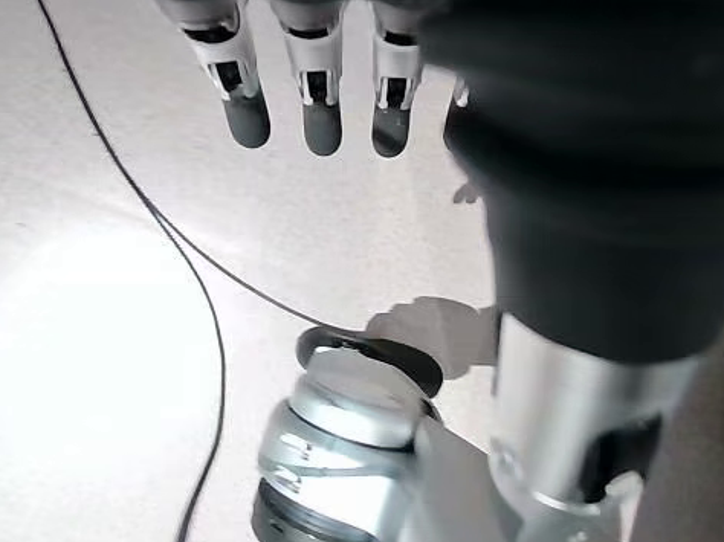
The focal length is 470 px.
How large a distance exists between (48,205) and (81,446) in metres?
0.319

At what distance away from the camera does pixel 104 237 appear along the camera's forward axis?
24.05 inches

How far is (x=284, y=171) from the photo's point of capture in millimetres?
631

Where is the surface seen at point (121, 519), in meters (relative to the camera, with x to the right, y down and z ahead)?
(-0.308, 0.318, 0.592)

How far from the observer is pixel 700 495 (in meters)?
0.680

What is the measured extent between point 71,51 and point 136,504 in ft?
1.990

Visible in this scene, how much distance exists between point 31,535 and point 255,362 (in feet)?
1.177

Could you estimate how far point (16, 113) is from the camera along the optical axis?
61.9 centimetres

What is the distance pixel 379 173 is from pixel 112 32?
40.7 cm

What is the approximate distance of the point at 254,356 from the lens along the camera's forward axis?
60.9cm

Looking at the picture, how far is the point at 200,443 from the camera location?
59.9 centimetres

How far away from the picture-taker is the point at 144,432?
1.963ft

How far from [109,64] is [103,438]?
49.6cm

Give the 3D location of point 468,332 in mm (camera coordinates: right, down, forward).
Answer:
(146, 84, 647)

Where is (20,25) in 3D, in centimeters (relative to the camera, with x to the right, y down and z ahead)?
(-46.2, -33.3, 62.6)

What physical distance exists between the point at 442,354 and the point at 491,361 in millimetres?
69

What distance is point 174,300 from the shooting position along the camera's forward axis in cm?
60.8

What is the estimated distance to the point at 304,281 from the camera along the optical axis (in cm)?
62.1
